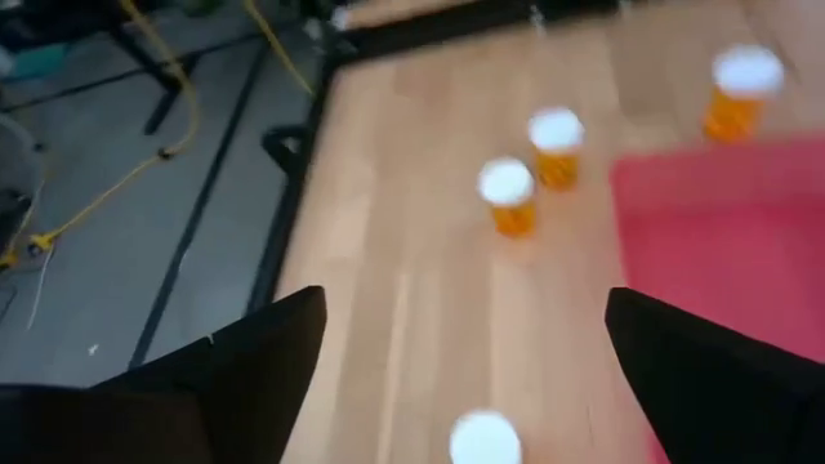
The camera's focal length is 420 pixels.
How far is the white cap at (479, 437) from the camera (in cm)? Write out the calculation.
Actual span: about 4.3 cm
Opposite edges: (450, 437), (517, 437)
Apparent span = 517 - 450 = 67 px
Depth = focal length * actual span / apparent span = 420 * 4.3 / 67 = 27.0 cm
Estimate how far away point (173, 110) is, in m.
2.622
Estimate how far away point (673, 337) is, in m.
0.080
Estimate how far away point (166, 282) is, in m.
1.800
